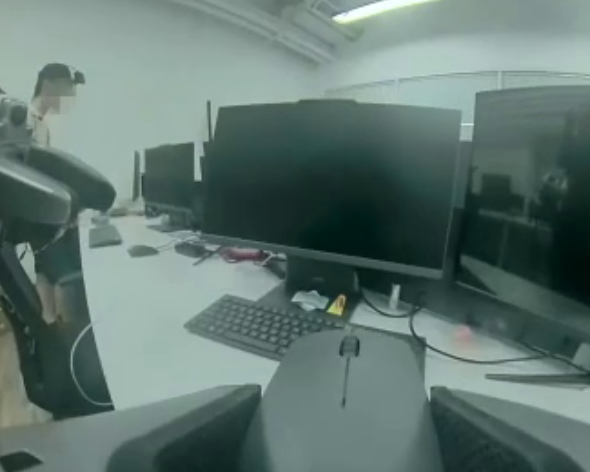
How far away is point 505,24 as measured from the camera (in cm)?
193.6

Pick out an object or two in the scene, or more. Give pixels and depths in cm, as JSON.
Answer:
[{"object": "computer mouse", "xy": [340, 465], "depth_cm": 6.8}, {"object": "monitors", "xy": [329, 186], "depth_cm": 53.5}]

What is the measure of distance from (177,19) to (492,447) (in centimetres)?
380.8

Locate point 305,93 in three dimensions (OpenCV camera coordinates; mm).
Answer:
(110, -2081, 3793)

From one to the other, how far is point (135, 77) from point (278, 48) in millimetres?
1904

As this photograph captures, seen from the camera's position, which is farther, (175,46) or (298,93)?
(298,93)

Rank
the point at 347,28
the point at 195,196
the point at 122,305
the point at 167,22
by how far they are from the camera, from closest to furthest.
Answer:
the point at 122,305 < the point at 195,196 < the point at 167,22 < the point at 347,28

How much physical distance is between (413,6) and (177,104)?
3047 millimetres

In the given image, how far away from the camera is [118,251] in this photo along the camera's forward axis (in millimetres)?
988

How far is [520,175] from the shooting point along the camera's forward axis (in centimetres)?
33.2

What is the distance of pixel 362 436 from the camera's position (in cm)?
7.6

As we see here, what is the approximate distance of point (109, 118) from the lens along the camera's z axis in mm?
2419

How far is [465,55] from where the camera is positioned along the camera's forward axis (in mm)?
2322

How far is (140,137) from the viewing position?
263.9cm

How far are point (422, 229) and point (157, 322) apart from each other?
0.540 m

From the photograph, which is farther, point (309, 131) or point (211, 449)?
point (309, 131)

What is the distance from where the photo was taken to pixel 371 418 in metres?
0.082

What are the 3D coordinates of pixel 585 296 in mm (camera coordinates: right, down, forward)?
(399, 81, 246)
